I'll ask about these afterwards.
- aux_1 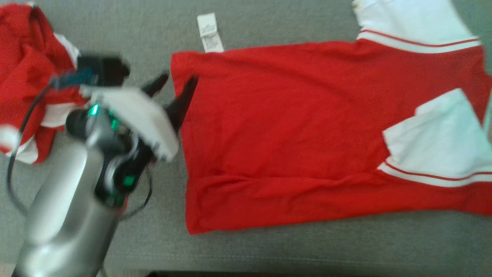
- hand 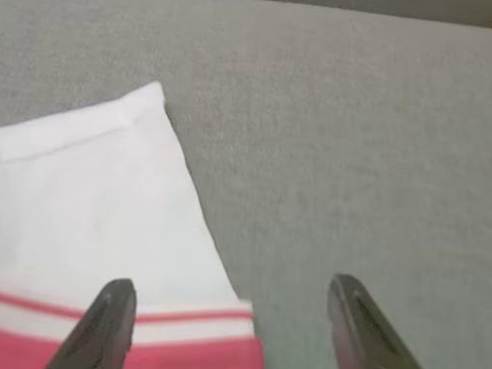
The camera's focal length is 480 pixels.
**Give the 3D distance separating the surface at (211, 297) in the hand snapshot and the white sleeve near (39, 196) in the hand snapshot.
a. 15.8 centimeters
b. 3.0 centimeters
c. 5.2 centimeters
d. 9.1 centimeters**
d. 9.1 centimeters

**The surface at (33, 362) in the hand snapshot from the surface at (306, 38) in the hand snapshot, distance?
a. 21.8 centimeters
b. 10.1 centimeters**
a. 21.8 centimeters

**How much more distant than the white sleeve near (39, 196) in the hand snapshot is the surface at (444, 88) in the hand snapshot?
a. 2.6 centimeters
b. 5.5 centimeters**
b. 5.5 centimeters

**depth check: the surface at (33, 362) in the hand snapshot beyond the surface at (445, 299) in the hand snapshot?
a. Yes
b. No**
b. No

